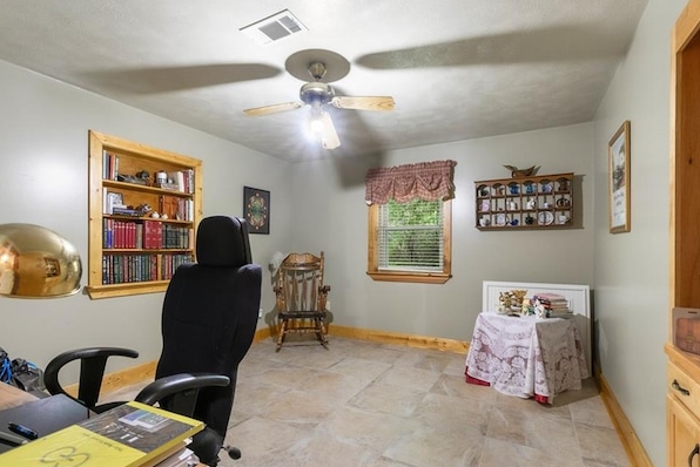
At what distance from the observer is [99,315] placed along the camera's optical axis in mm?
2791

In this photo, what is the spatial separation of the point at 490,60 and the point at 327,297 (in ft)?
10.7

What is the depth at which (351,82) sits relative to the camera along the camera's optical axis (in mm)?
2579

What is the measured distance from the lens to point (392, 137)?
154 inches

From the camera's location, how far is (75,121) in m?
2.65

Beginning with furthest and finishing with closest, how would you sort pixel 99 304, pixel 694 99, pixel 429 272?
pixel 429 272, pixel 99 304, pixel 694 99

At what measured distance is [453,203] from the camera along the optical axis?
4.03 m

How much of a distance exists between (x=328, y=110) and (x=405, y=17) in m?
1.27

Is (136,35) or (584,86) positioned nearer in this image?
(136,35)

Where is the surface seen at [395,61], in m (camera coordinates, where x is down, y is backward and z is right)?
(-1.12, -2.30, 0.29)

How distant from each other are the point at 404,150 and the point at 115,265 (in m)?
3.28

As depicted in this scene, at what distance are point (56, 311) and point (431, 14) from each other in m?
3.19

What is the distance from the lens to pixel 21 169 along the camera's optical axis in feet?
7.74

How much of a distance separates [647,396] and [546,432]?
73cm

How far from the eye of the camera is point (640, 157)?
1864 mm

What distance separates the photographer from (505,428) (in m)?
2.29

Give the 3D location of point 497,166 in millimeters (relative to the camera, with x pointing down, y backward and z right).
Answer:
(-732, -3824, 1600)

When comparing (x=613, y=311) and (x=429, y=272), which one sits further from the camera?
(x=429, y=272)

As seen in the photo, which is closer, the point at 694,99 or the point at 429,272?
the point at 694,99

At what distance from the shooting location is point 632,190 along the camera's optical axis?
201 centimetres

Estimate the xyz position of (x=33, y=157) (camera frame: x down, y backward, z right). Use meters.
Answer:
(-0.53, -2.42, -2.22)

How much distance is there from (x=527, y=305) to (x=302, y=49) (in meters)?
2.80

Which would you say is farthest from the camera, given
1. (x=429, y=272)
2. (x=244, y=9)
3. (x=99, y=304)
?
(x=429, y=272)
